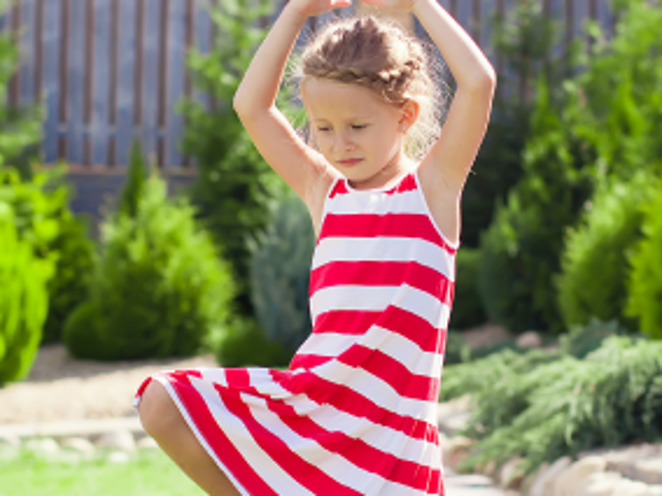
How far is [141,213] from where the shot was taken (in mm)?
8680

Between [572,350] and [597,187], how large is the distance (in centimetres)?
285

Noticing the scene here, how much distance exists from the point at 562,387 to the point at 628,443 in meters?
0.38

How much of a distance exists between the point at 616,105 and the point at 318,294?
721cm

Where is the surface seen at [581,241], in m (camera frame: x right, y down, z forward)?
(1.74, -0.05, 7.56)

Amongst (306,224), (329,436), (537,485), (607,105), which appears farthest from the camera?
(607,105)

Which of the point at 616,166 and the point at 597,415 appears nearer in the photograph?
the point at 597,415

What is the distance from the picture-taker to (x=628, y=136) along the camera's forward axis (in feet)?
28.8

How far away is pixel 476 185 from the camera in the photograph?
32.6ft

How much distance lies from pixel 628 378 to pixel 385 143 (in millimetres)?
3104

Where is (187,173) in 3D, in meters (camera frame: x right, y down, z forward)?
(-1.44, -0.75, 11.18)

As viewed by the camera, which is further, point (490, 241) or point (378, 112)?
point (490, 241)

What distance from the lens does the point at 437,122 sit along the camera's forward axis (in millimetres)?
2210

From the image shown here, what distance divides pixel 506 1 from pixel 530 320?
4118 mm

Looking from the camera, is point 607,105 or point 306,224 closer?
point 306,224

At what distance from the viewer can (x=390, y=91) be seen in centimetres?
191

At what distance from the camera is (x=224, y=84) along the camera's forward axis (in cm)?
1009

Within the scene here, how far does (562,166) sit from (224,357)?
3.08m

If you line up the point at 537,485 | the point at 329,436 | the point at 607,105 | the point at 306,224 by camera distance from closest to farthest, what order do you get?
the point at 329,436
the point at 537,485
the point at 306,224
the point at 607,105

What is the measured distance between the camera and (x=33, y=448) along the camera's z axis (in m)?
6.45

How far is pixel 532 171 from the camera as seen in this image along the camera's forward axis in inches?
347

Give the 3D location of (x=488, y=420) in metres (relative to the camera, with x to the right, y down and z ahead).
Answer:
(0.77, 0.84, 5.32)

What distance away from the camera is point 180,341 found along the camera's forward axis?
8.70 meters
